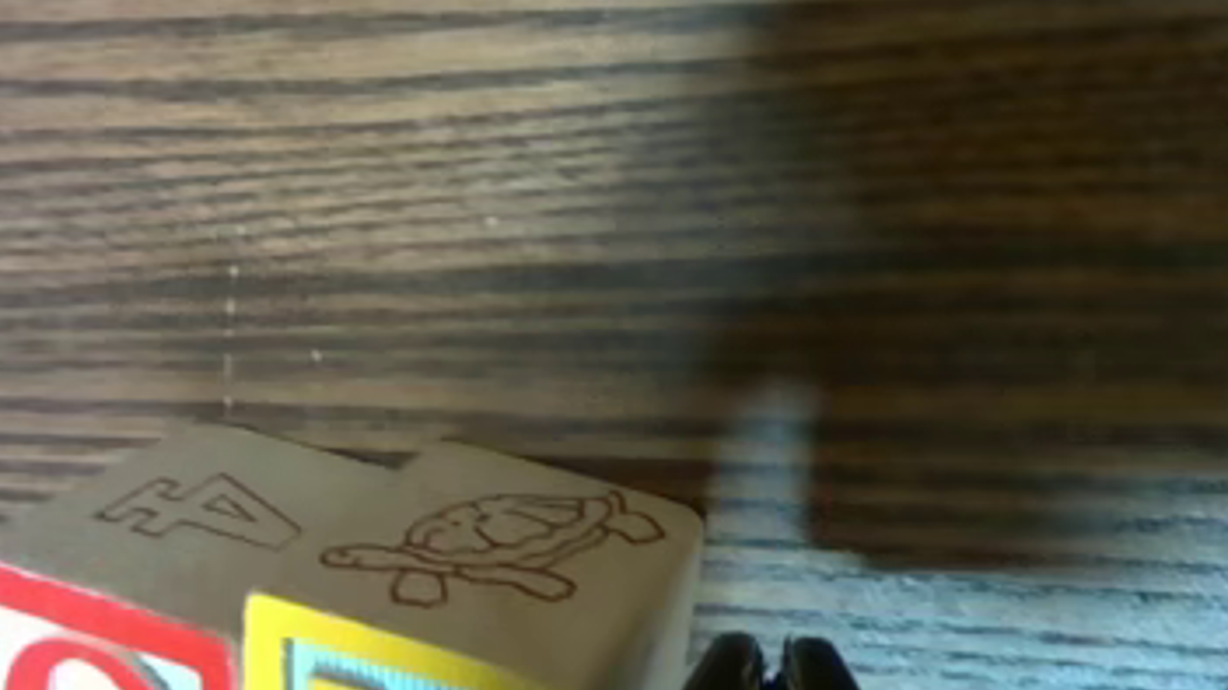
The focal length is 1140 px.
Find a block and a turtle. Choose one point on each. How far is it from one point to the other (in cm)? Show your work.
Block: pixel (103, 586), depth: about 9.7 cm
Turtle: pixel (491, 537), depth: about 10.3 cm
Offset across the image: about 3.2 cm
Depth offset = 10.3 - 9.7 = 0.6 cm
Distance = sqrt(offset across the image^2 + depth offset^2) = sqrt(3.2^2 + 0.6^2) = 3.3 cm
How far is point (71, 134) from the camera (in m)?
0.120
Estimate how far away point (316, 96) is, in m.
0.111
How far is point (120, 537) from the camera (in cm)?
10.4
